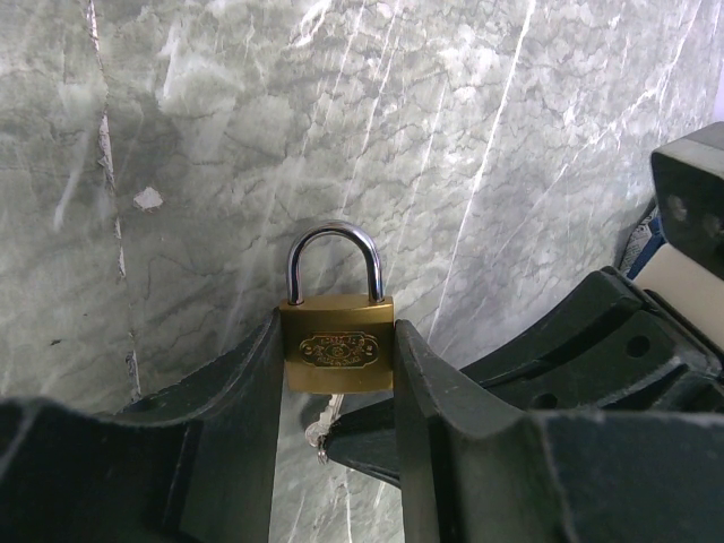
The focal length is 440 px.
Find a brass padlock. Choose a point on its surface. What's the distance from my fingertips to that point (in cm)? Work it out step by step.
Where the fingertips would meet: pixel (342, 327), depth ≈ 14.9 cm
Brass padlock: pixel (341, 334), depth ≈ 14.3 cm
Forward = object depth - fingertip depth = 14.3 - 14.9 = -0.6 cm
Right of the fingertips ≈ 0.0 cm
Down from the fingertips ≈ 0.2 cm
Distance = √(forward² + right² + down²) = √((-0.6)² + 0.0² + 0.2²) = 0.6 cm
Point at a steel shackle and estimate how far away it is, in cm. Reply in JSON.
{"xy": [343, 229], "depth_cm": 13.8}
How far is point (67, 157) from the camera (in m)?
0.105
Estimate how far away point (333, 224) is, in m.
0.142
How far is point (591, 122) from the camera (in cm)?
28.6
